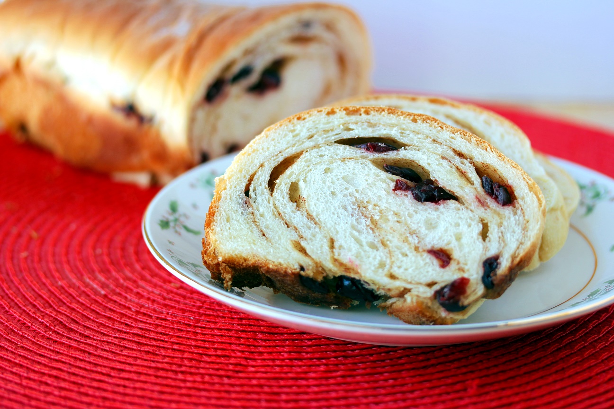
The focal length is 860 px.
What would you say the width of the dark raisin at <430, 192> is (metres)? 0.007 m
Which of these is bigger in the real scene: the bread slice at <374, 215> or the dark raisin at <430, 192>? the bread slice
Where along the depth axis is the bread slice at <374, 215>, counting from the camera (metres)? 0.284 m
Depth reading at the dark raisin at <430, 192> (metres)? 0.284 m
